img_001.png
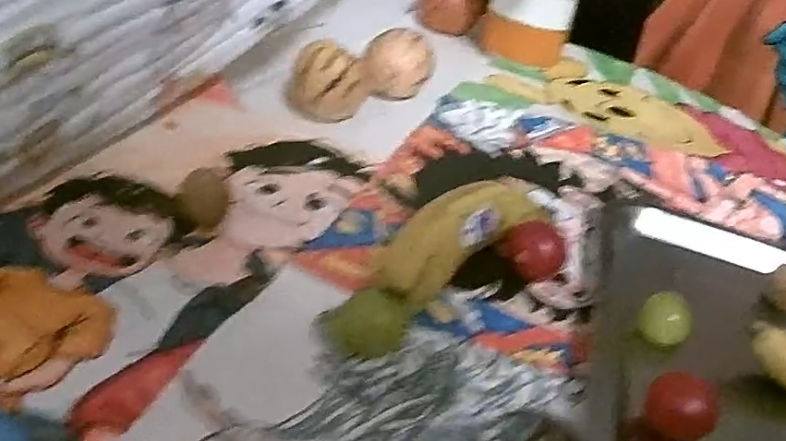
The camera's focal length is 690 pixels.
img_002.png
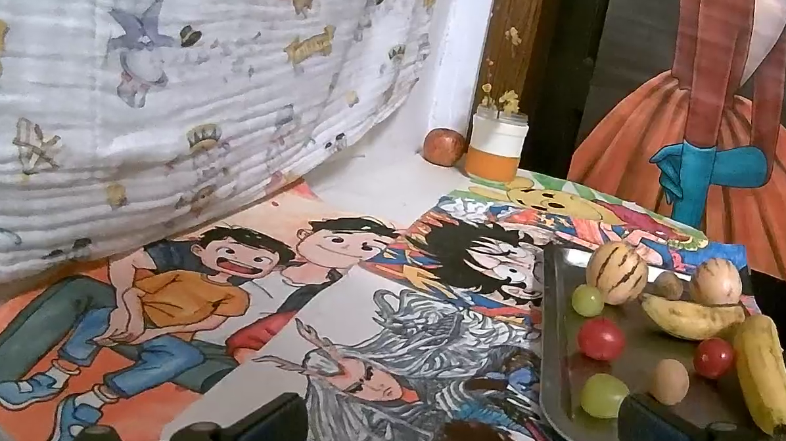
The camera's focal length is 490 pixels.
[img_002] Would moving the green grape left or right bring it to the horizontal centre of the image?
left
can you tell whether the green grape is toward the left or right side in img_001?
right
